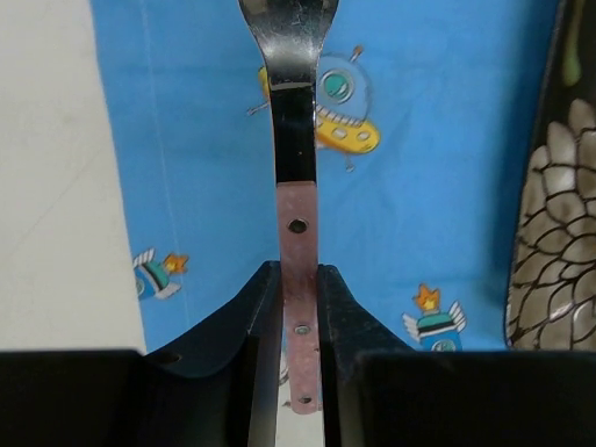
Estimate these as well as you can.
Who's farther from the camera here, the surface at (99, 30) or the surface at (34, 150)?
surface at (34, 150)

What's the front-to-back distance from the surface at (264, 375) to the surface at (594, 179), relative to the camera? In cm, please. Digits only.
8.3

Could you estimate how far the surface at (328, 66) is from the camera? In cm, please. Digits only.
18.9

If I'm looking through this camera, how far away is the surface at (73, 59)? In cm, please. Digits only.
21.8

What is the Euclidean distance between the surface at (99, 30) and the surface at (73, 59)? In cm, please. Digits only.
2.1

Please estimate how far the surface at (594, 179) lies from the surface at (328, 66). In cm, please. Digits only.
11.6

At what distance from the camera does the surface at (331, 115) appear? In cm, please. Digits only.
19.6

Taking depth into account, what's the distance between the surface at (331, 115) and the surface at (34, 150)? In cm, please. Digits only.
15.8

